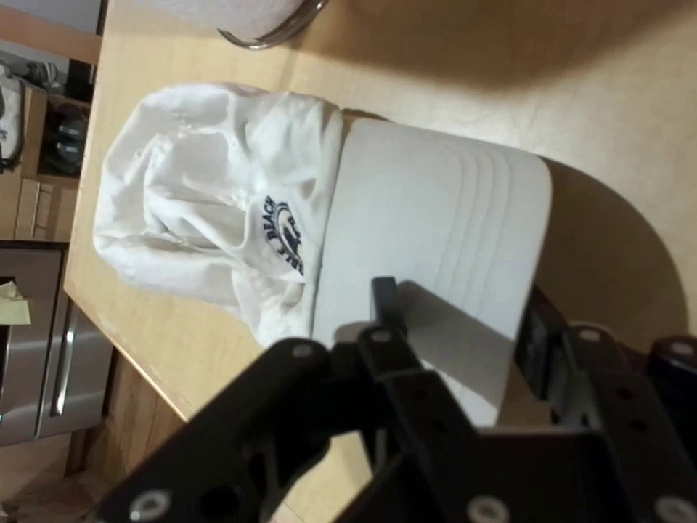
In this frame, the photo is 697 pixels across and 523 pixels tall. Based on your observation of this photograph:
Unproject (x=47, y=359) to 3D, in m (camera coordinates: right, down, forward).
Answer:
(-1.073, 0.349, 1.926)

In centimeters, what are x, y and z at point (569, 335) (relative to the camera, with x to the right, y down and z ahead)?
(5.4, 1.8, 12.9)

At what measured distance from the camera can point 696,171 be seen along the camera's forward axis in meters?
0.163

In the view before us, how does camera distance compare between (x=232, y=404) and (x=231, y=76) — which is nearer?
(x=232, y=404)

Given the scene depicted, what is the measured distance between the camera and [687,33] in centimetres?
16.5

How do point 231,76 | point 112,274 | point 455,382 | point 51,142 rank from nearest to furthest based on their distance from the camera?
point 455,382
point 231,76
point 112,274
point 51,142

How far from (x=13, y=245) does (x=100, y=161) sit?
159.4cm

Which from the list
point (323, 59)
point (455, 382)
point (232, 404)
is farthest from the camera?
point (323, 59)

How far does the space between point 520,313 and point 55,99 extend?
6.248 feet

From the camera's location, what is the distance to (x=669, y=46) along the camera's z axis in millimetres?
169

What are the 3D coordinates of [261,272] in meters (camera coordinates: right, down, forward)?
(-0.038, 0.005, 0.237)

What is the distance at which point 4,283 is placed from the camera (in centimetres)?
176.0

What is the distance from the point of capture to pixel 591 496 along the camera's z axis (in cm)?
8.2

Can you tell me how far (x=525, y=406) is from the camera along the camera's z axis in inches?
7.79

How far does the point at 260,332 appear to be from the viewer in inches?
9.75

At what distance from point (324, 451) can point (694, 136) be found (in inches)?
5.73

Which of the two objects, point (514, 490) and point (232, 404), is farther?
point (232, 404)

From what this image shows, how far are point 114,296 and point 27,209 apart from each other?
64.97 inches

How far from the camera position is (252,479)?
9.3 cm

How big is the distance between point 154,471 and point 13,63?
90.51 inches

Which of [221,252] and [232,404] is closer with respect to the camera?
[232,404]

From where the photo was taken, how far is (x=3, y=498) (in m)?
2.032

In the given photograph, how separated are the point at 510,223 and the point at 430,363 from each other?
2.02 inches
